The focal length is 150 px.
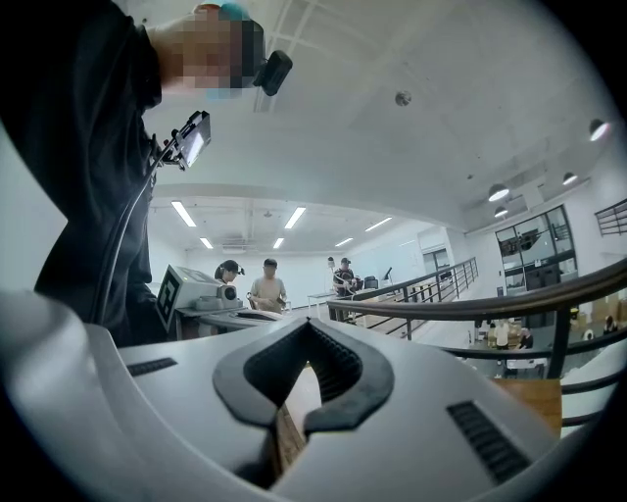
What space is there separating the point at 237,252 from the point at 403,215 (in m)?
6.234

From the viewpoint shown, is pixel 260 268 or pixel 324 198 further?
pixel 260 268

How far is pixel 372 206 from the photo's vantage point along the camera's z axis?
2.142 meters

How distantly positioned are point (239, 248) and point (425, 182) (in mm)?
7005

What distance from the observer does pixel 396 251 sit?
5184 millimetres

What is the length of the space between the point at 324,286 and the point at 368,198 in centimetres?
557.4

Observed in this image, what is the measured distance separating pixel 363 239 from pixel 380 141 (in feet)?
14.465

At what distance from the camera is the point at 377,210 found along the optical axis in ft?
7.550

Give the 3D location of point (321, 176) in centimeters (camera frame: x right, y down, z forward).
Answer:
(15.0, -89.8, 178.4)

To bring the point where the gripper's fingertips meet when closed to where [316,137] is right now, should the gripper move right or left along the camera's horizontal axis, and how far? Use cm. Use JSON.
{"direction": "right", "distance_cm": 11.0}

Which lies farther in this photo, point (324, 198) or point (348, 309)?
point (324, 198)

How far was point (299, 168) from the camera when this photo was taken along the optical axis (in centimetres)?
169.1

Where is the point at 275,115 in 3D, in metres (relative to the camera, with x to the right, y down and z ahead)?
(-0.496, -1.919, 1.704)

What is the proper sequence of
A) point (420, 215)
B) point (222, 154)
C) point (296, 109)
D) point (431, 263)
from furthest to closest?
point (431, 263) > point (420, 215) > point (296, 109) > point (222, 154)

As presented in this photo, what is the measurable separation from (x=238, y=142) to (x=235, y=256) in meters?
5.614

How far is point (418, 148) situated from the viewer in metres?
2.530

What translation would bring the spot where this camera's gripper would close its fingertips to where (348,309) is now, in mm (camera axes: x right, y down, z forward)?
(331, 472, 1076)

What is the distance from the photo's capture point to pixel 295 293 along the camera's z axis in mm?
6476

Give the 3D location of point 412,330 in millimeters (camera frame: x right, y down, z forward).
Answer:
(1710, 1389, 1986)

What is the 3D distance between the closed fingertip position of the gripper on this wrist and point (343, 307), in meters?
1.269

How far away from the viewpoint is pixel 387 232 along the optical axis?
5557 millimetres

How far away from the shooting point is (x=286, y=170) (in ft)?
5.327

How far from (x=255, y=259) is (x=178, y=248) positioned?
134.97 inches

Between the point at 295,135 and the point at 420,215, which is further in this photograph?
the point at 420,215

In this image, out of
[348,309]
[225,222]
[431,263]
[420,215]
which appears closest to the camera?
[348,309]

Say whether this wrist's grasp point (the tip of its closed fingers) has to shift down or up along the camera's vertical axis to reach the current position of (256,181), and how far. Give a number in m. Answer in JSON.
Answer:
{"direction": "up", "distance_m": 0.748}

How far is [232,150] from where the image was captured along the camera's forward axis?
56.59 inches
